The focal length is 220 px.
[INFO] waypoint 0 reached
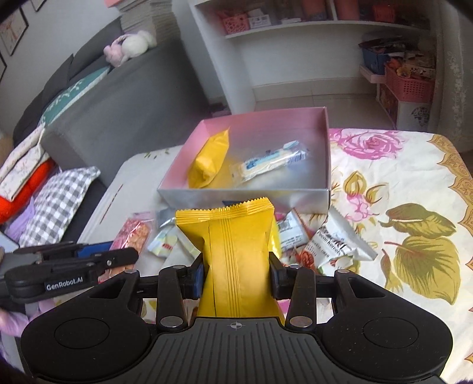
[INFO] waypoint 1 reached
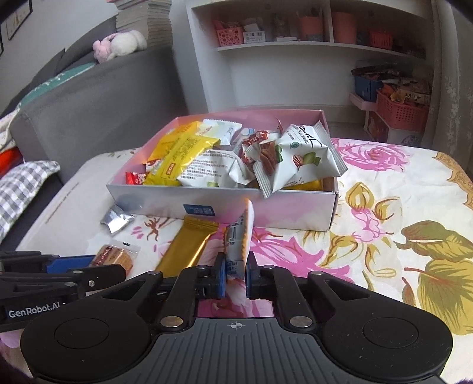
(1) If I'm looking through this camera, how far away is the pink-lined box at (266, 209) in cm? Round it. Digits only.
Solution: 19
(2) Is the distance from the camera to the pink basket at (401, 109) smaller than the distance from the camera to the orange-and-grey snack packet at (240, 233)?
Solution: no
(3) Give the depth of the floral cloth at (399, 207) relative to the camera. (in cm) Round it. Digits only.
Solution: 19
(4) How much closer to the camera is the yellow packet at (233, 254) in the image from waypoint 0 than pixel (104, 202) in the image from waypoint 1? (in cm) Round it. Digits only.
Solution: 17
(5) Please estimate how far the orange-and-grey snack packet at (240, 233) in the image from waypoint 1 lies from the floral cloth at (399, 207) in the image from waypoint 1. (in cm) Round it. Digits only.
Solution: 19
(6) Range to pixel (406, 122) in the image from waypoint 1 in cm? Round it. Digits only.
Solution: 60
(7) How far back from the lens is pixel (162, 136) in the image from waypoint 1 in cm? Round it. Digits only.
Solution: 33
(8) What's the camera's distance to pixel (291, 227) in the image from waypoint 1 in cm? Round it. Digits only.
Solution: 20
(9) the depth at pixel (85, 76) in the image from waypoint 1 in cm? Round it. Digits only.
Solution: 44
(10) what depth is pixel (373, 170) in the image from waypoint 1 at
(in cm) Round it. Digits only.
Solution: 24
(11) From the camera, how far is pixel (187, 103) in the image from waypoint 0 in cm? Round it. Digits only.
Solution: 95
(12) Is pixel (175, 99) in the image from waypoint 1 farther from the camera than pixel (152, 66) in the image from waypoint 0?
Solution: yes
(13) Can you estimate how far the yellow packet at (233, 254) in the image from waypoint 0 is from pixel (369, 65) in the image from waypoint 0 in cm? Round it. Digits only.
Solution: 113
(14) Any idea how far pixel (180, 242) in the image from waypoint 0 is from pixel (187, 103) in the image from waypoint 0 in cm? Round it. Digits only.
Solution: 89
